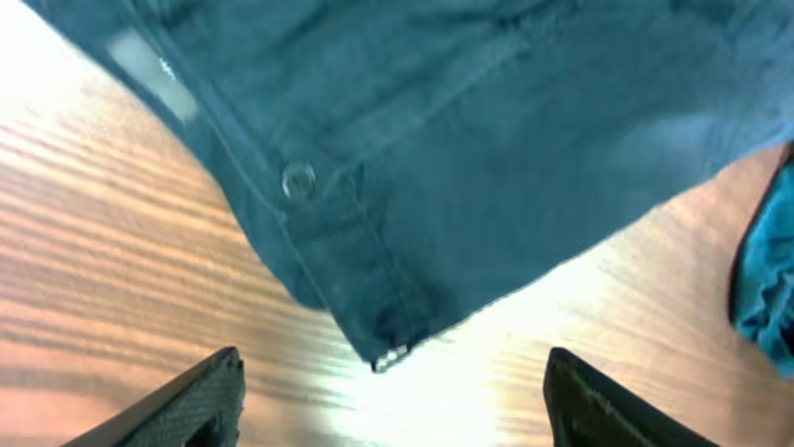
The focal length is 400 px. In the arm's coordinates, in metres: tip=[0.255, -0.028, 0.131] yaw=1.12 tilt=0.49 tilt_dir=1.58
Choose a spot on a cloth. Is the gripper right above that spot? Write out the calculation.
Cloth: pixel (434, 138)
Spot straight below the gripper: (287, 233)
Gap right in the image ≈ 0.082 m
Gap up in the image ≈ 0.048 m
Image right, in the arm's axes = (cos(yaw), sin(yaw)) = (cos(1.12), sin(1.12)) = (0.436, 0.900)
Image up, in the arm's axes = (-sin(yaw), cos(yaw)) = (-0.900, 0.436)
Move = gap right · image right + gap up · image up = 0.082 · (0.436, 0.900) + 0.048 · (-0.900, 0.436) = (-0.007, 0.095) m
New position = tip + move = (0.255, -0.028) + (-0.007, 0.095) = (0.248, 0.067) m
Distance to move = √((-0.007)² + 0.095²) = 0.095 m
Lined up (within 0.02 m)? 0.095 ≥ 0.02, so no
